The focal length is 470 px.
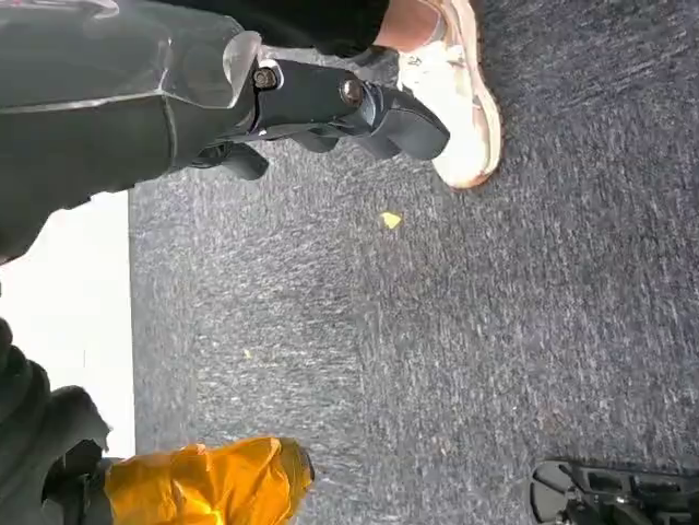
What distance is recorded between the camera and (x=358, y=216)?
59.1cm

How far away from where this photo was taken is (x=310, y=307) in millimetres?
646

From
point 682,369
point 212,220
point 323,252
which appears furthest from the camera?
point 212,220

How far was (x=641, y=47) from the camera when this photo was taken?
0.40 m

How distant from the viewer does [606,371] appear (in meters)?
0.42

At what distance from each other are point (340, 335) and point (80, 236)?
24.56 inches

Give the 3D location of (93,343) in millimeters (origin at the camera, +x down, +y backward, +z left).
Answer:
(165, -928, 521)

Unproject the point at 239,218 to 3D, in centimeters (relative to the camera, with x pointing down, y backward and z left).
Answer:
(-7.0, -74.4, 17.5)

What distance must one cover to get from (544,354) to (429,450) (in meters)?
0.17

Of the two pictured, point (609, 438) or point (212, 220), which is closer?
point (609, 438)

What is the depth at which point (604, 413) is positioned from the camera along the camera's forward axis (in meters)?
0.42

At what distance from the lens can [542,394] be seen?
17.83 inches

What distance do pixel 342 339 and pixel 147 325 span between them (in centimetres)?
52.1

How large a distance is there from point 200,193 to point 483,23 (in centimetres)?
52.8

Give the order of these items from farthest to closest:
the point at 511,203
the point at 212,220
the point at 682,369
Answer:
the point at 212,220
the point at 511,203
the point at 682,369

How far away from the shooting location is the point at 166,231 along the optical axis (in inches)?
35.01

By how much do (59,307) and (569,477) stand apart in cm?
90.0

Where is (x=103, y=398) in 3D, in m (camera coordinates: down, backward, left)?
(0.281, -0.940, 0.508)

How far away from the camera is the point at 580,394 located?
431mm

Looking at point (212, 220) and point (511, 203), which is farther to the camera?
point (212, 220)

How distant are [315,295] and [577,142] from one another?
1.188ft

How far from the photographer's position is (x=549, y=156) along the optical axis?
0.45 metres

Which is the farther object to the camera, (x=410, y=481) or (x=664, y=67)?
(x=410, y=481)
